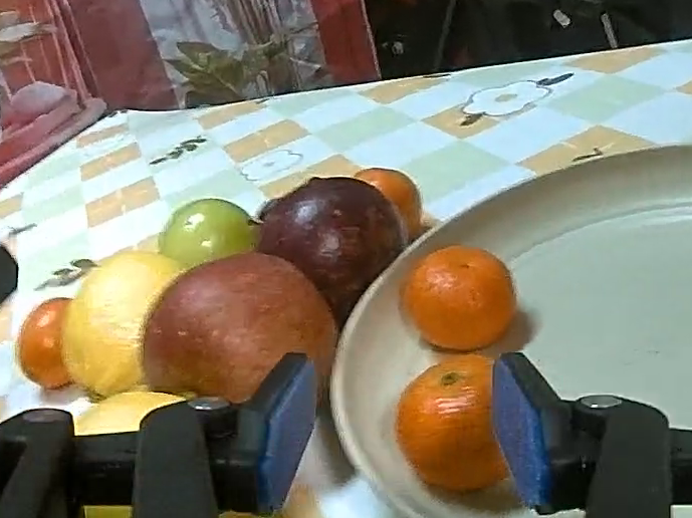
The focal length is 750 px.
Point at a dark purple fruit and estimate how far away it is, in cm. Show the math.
Pixel: (333, 233)
Edge pixels: (287, 193), (379, 274)
Span in pixels = √((379 − 287)² + (274 − 193)²) = 123 px
Real span ≈ 4.6 cm
Depth = focal length × real span / span in pixels = 750 × 4.6 / 123 = 28.0 cm
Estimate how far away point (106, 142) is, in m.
0.66
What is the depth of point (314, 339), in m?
0.22
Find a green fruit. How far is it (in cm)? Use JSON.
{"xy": [208, 233], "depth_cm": 32.1}
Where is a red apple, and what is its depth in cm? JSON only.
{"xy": [238, 328], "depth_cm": 21.0}
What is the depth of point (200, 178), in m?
0.50
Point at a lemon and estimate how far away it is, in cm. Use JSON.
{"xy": [112, 318], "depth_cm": 25.7}
